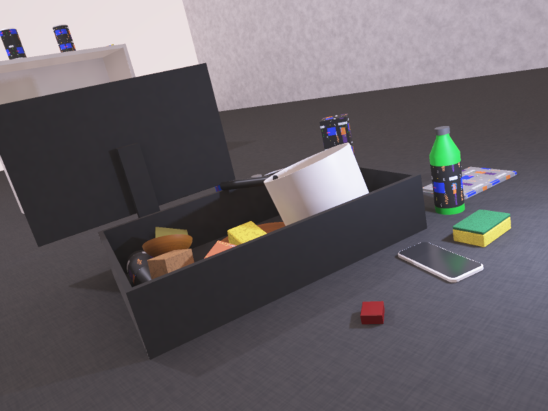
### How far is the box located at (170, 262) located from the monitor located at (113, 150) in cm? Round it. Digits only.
42

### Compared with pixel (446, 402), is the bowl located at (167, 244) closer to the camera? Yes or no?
no

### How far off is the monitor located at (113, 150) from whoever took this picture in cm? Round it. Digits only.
108

